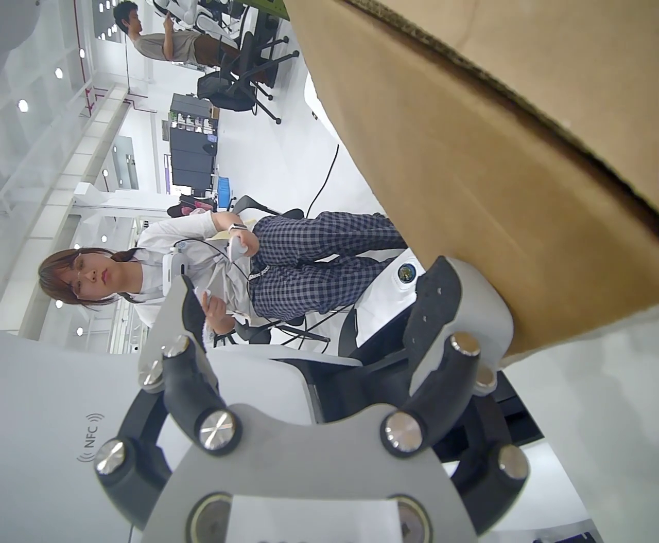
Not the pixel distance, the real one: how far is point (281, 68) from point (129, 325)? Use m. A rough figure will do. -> 4.50
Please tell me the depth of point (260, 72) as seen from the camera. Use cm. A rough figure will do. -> 207
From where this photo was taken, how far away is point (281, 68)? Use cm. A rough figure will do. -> 218
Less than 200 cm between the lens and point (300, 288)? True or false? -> True
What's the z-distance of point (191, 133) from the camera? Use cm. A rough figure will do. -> 435
